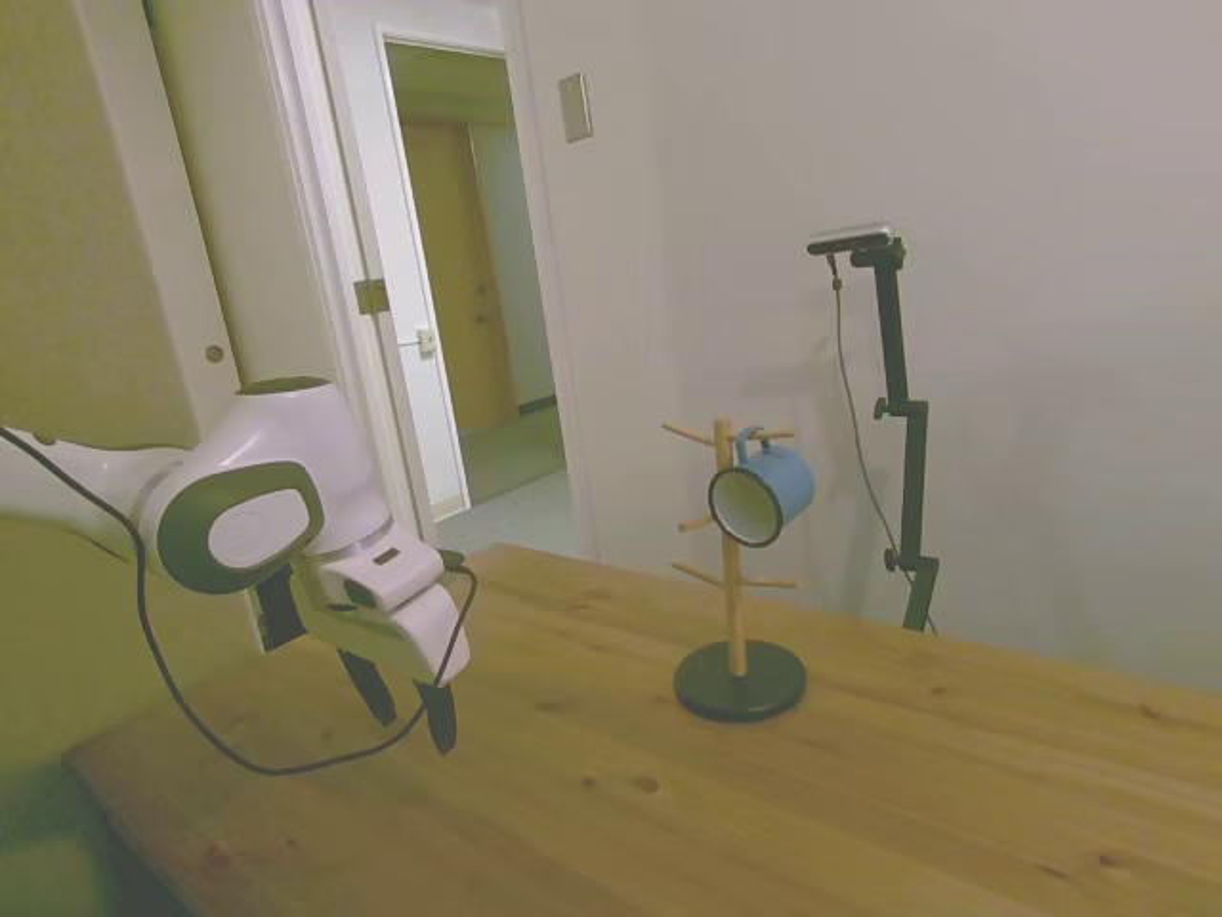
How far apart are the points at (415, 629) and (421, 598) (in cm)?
2.5
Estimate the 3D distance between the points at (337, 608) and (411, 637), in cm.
8.5
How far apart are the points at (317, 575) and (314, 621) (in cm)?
12.5
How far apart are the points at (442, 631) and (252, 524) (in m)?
0.166
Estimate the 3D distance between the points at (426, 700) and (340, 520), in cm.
17.6
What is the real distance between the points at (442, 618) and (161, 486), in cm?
22.1
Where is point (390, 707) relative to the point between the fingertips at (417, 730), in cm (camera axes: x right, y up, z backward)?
-3.2, 1.4, -2.3
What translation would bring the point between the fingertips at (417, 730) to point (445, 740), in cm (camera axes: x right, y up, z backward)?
3.5, 0.4, 3.5
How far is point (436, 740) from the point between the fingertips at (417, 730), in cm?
5.3
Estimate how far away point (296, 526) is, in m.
0.537
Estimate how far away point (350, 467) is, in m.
0.581
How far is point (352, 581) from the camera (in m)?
0.579
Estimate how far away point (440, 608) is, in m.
0.597
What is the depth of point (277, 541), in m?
0.528
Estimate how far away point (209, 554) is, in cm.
49.7
